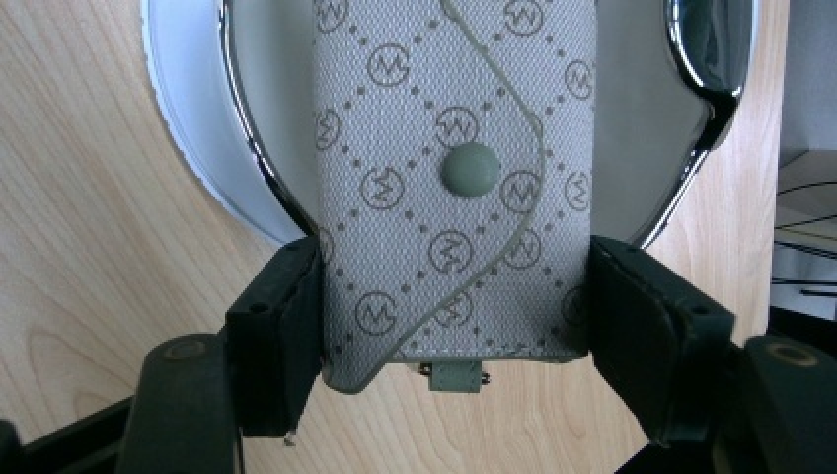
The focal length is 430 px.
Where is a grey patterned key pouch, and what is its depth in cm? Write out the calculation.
Position in the image: (445, 74)
Edge pixels: (322, 196), (589, 196)
Span in pixels = 589 − 322 = 267 px
Actual span ≈ 5.1 cm
Depth = focal length × actual span ÷ span in pixels = 430 × 5.1 ÷ 267 = 8.2 cm
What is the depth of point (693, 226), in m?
0.309
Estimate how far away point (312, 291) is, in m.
0.080
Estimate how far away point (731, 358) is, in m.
0.065
